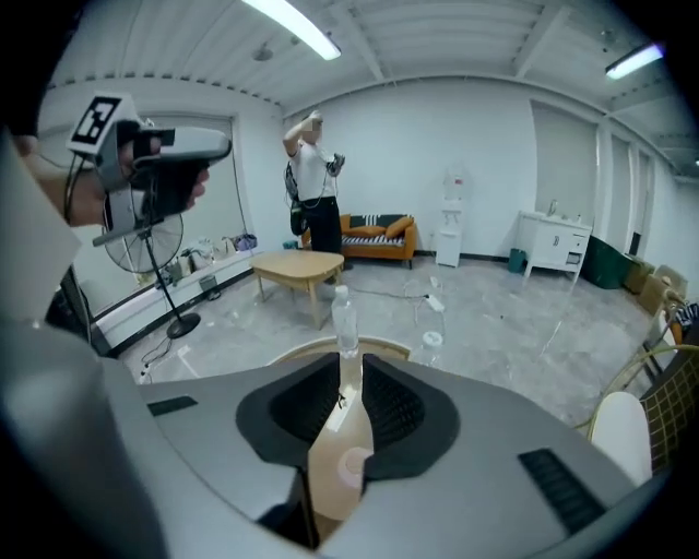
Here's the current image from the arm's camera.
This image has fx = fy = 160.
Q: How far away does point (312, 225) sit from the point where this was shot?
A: ~173 centimeters
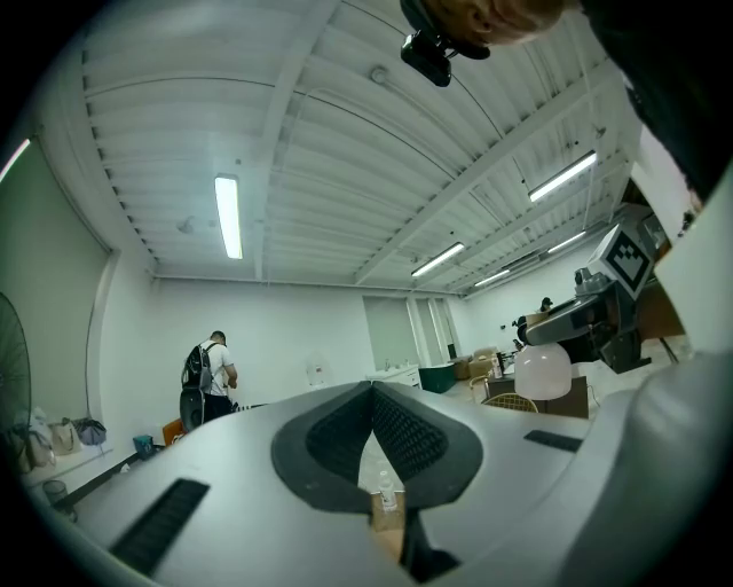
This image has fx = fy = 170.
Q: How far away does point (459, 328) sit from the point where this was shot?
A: ~533 centimeters
